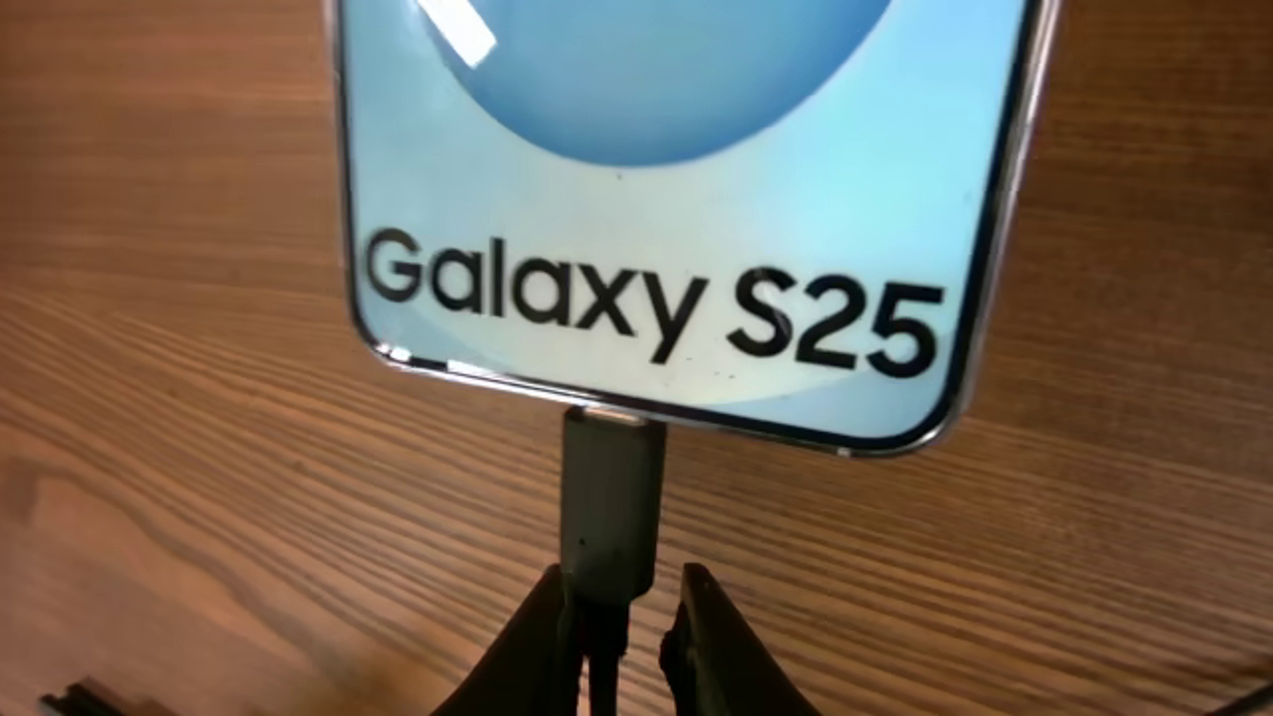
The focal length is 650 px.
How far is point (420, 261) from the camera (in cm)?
7.5
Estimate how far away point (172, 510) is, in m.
0.35
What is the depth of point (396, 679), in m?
0.29
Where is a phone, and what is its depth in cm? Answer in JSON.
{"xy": [683, 187], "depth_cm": 6.2}
